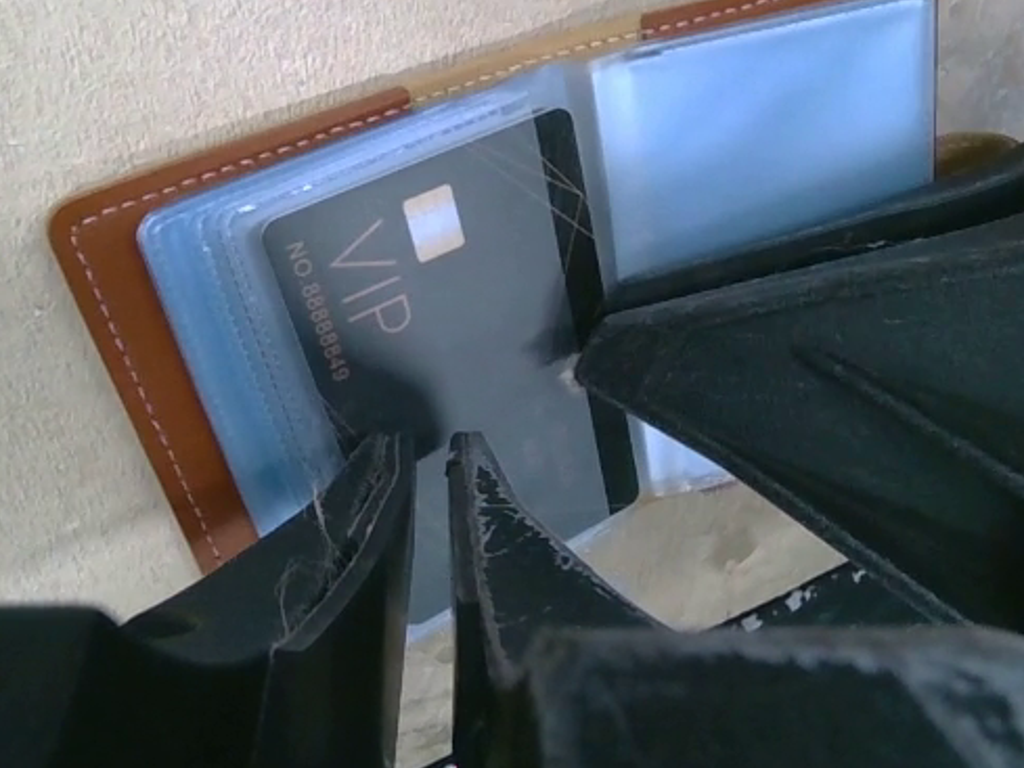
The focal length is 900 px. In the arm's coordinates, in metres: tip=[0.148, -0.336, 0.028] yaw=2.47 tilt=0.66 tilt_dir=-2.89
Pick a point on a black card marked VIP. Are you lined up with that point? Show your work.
Black card marked VIP: pixel (455, 291)
Where the gripper would land if lowered straight down: (389, 406)
Offset right in the image ≈ 0.007 m
Offset up in the image ≈ 0.025 m
Image right, in the arm's axes = (cos(yaw), sin(yaw)) = (cos(2.47), sin(2.47)) = (-0.783, 0.622)
Image up, in the arm's axes = (-sin(yaw), cos(yaw)) = (-0.622, -0.783)
Move = offset right · image right + offset up · image up = 0.007 · (-0.783, 0.622) + 0.025 · (-0.622, -0.783) = (-0.021, -0.015) m
Goal = tip + move = (0.148, -0.336) + (-0.021, -0.015) = (0.127, -0.351) m
Length of the move = √((-0.021)² + (-0.015)²) = 0.026 m
Lined up (within 0.02 m)? 0.026 ≥ 0.02, so no
